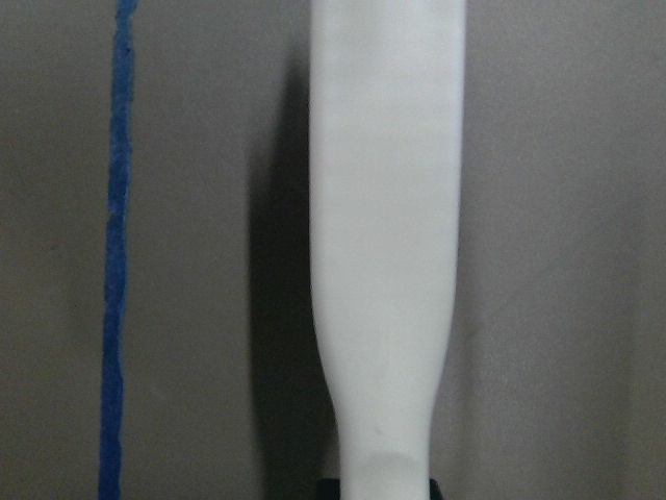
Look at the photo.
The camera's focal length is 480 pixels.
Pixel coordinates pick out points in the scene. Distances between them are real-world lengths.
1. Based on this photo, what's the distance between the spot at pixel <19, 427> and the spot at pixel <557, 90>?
280 mm
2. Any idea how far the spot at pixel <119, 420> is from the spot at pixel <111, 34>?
169 mm
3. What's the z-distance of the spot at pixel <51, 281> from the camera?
210 mm
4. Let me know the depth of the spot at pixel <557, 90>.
211 mm
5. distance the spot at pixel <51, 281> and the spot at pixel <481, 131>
200 mm
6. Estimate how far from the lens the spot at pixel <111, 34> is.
208 mm
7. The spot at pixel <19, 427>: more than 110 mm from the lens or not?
yes
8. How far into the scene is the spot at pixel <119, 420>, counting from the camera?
213 mm
